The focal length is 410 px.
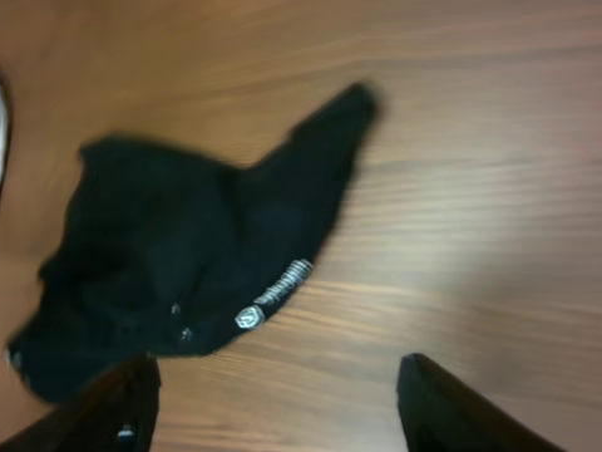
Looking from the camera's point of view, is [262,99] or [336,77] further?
[262,99]

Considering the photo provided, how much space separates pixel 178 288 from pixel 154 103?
0.231m

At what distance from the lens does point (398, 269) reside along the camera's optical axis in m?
0.382

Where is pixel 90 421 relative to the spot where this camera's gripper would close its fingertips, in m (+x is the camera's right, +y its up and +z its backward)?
(-0.027, 0.004, 0.034)

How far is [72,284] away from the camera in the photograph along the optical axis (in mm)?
494

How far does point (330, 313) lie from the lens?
40.3 centimetres

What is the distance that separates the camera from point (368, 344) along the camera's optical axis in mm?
389

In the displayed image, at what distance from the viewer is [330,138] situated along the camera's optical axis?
38.0 cm

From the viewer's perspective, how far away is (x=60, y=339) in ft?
1.618

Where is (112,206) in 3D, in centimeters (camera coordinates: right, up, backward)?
(-23.5, 2.4, -49.2)

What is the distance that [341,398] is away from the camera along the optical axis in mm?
395

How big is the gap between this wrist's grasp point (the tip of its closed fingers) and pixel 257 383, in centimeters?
36.1

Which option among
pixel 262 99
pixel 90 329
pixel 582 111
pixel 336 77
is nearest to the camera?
pixel 582 111

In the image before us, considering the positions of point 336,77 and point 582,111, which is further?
point 336,77

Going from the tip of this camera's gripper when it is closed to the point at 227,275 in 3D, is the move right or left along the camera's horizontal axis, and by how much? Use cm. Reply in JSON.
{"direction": "left", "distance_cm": 7.3}

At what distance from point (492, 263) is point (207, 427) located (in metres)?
0.342

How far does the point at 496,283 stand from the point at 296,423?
23.4 centimetres

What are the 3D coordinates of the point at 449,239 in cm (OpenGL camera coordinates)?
(13.1, -1.2, -36.7)

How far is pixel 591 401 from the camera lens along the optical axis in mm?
325

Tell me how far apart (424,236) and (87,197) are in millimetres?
416

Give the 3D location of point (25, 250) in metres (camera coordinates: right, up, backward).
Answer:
(-0.404, -0.036, -0.570)

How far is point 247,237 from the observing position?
424 mm

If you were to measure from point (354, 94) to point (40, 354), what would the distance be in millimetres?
494

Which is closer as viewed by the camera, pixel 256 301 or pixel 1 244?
pixel 256 301

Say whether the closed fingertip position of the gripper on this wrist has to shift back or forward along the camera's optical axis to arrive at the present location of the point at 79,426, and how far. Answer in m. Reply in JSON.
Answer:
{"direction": "back", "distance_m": 0.036}

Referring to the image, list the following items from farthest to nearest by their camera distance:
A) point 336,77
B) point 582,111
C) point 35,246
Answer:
point 35,246 > point 336,77 > point 582,111

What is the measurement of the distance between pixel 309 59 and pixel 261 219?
0.173m
